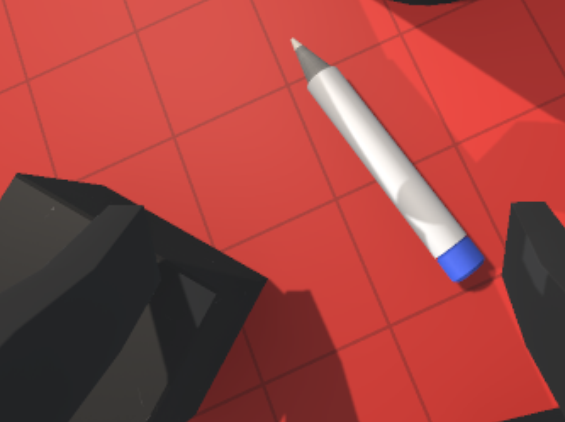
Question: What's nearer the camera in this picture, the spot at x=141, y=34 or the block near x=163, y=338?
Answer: block near x=163, y=338

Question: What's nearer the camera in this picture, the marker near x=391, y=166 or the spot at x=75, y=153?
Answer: marker near x=391, y=166

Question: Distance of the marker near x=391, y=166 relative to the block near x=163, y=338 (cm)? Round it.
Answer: 7

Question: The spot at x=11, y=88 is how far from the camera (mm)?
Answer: 188

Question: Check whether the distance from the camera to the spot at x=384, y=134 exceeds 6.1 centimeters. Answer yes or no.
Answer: Yes.

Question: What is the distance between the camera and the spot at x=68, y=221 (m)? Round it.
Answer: 0.14

